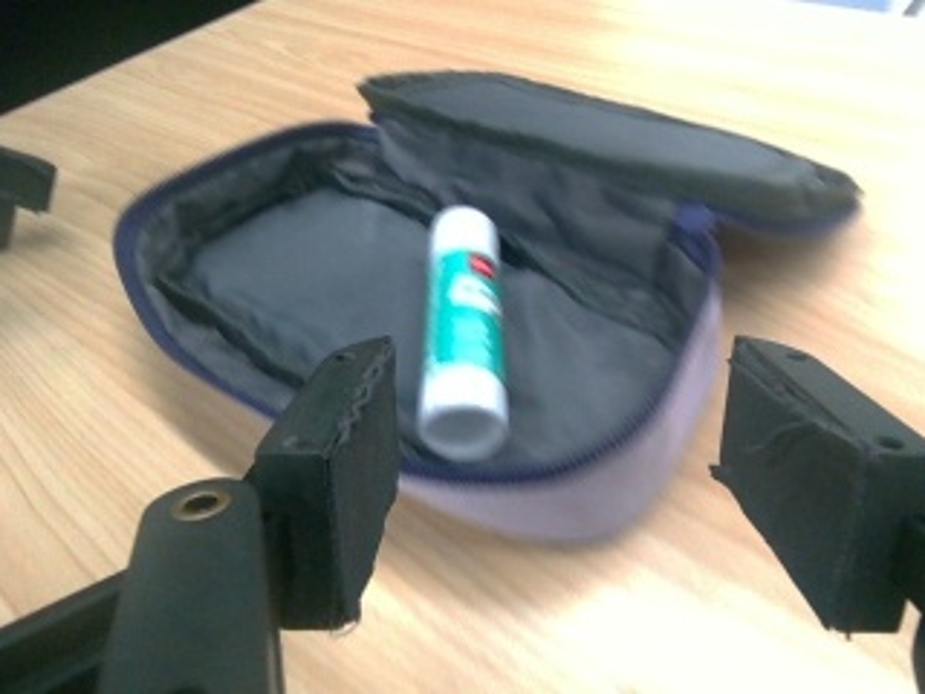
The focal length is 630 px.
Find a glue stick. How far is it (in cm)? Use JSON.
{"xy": [466, 325], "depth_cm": 19.2}
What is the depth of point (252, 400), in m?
0.180
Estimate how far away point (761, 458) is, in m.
0.087
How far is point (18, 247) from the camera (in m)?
0.307
